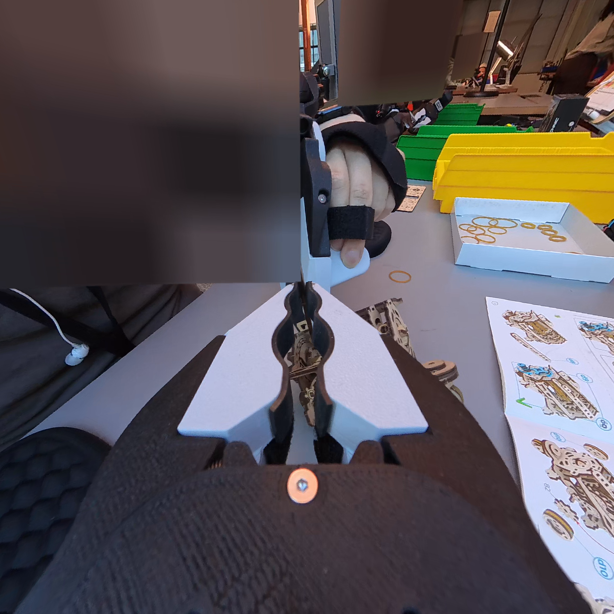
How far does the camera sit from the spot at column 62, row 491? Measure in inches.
6.4 inches

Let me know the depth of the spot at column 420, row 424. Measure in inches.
2.6 inches

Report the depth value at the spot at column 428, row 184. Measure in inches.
25.9 inches

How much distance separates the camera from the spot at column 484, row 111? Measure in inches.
54.3 inches

